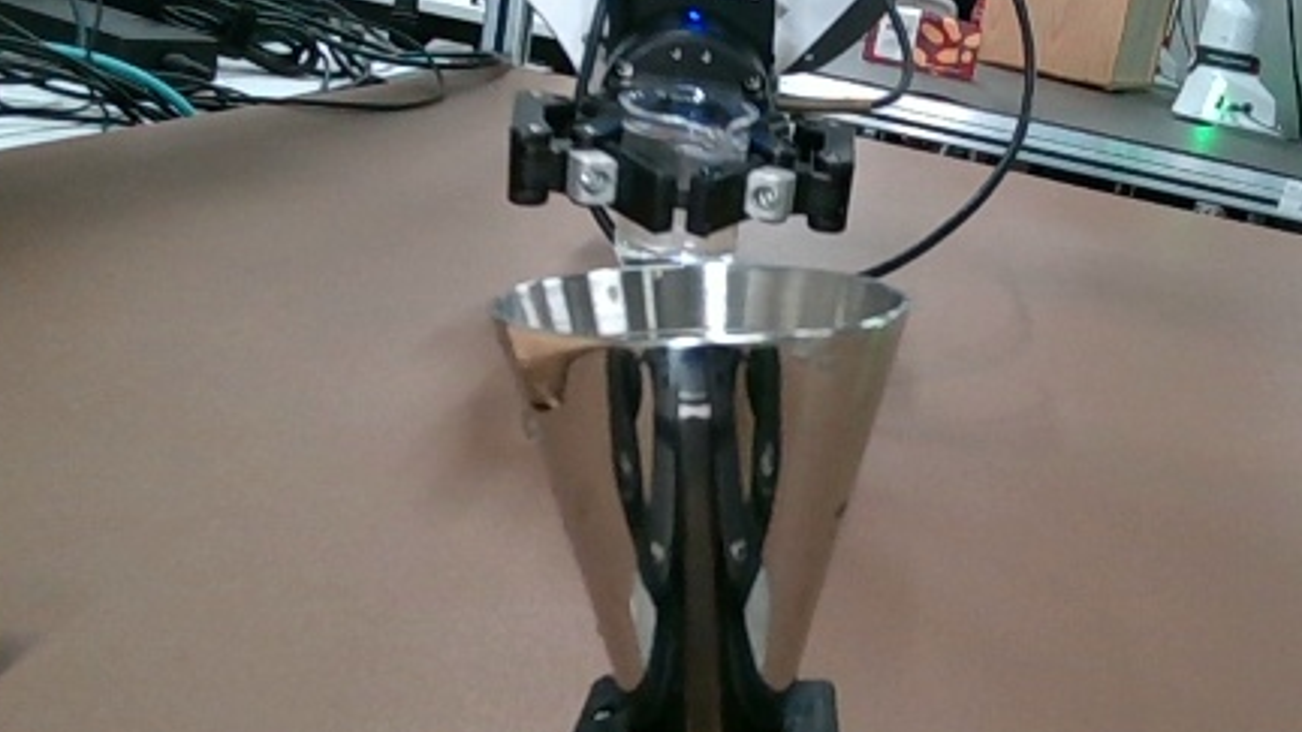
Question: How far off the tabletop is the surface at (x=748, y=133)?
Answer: ~10.6 cm

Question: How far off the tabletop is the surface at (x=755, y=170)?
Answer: ~9.4 cm

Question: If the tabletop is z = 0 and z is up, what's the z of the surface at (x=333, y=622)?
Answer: ~0.0 cm

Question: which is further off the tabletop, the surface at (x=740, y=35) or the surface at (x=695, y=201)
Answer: The surface at (x=740, y=35)

